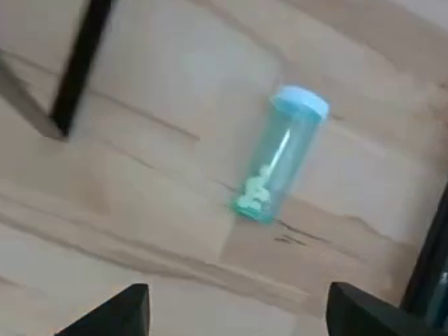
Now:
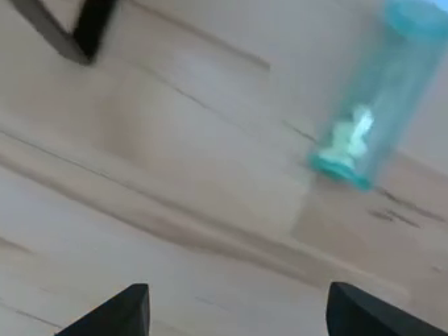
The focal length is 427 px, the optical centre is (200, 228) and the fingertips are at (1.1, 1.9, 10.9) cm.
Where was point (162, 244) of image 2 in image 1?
[124, 271]
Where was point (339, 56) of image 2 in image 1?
[247, 131]
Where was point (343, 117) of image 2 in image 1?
[252, 174]
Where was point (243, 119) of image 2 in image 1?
[182, 177]
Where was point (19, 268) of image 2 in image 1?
[12, 299]
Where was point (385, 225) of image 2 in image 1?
[285, 247]
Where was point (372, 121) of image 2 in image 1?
[271, 176]
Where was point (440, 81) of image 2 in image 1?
[315, 147]
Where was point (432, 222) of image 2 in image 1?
[317, 242]
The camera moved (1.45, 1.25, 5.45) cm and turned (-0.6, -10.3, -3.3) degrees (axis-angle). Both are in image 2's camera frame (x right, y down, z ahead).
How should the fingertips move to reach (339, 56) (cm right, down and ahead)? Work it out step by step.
Same point in image 1: (247, 131)
Lens distortion: small
With the camera's turn undone = (247, 131) rotated by (0.6, 10.3, 3.3) degrees = (333, 128)
Parallax in y = 128 − 56 = 72 px
Pixels from centre = 128 − 228 = -100 px
Depth = (focal length × move down − pixels from centre × move ahead) ÷ parallax = (427 × 1.25 − (-100) × 5.45) ÷ 72 = (533.75 − (-545)) ÷ 72 = 1078.75 ÷ 72 = 15.0 cm
Right of the camera = (x − centre x) × depth ÷ focal length = (339 − 200) × 15.0 ÷ 427 = 4.9 cm
Down from the camera = (y − centre y) × depth ÷ focal length = (56 − 228) × 15.0 ÷ 427 = -6.0 cm
From the fingertips = (right, down, depth) − fingertips = (4.9, -6.0, 15.0) − (1.1, 1.9, 10.9) = (3.8, -7.9, 4.1) cm
Between the fingers? no
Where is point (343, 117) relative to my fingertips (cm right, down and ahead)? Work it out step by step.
Same point in image 1: (252, 174)
Lens distortion: small
With the camera's turn undone = (252, 174) rotated by (0.6, 10.3, 3.3) degrees = (336, 173)
Parallax in y = 173 − 117 = 56 px
Pixels from centre = 173 − 228 = -55 px
Depth = (focal length × move down − pixels from centre × move ahead) ÷ parallax = (427 × 1.25 − (-55) × 5.45) ÷ 56 = (533.75 − (-299.75)) ÷ 56 = 833.5 ÷ 56 = 14.9 cm
Right of the camera = (x − centre x) × depth ÷ focal length = (343 − 200) × 14.9 ÷ 427 = 5.0 cm
Down from the camera = (y − centre y) × depth ÷ focal length = (117 − 228) × 14.9 ÷ 427 = -3.9 cm
From the fingertips = (right, down, depth) − fingertips = (5.0, -3.9, 14.9) − (1.1, 1.9, 10.9) = (3.9, -5.8, 4.0) cm
Between the fingers? no
